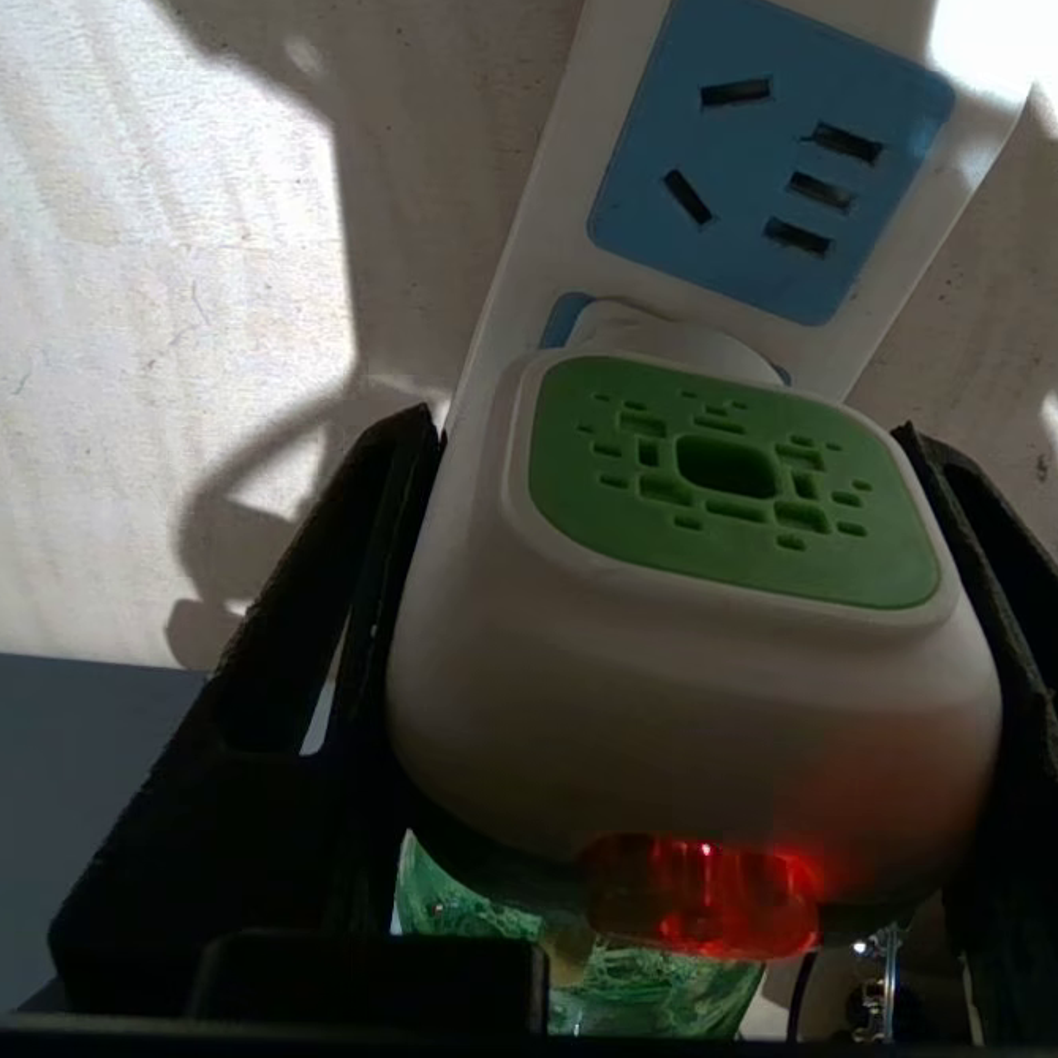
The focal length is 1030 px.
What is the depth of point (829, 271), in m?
0.13
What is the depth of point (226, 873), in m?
0.07
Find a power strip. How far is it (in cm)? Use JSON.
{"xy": [793, 90], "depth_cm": 12.1}
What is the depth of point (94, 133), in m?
0.16
